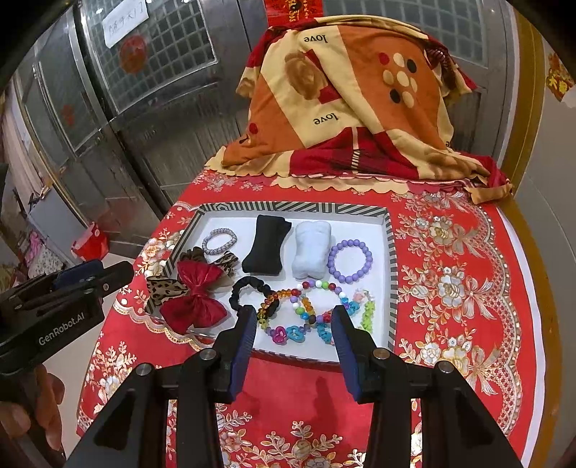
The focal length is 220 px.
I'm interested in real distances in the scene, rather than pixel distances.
The distance separating the spot at pixel 368,129 and the spot at pixel 343,189 is roughly 0.175 metres.
The depth gap between the spot at pixel 264,296 and the farther spot at pixel 368,129 is 0.127 metres.
The distance from the spot at pixel 411,303 to the spot at pixel 125,186 is 1.430 metres.
Between the spot at pixel 392,318 and the spot at pixel 213,323, the one closer to the camera is the spot at pixel 392,318.
